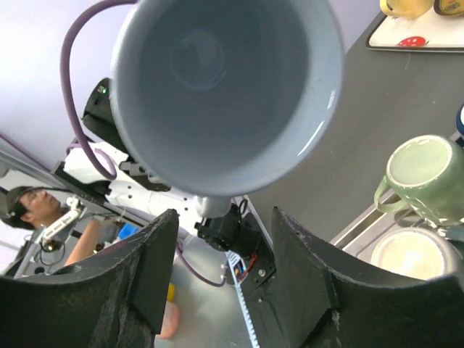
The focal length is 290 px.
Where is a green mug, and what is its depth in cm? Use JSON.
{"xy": [424, 173], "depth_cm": 31.6}
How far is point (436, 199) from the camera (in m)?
0.316
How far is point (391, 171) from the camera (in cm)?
35.1
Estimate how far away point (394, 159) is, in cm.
35.7
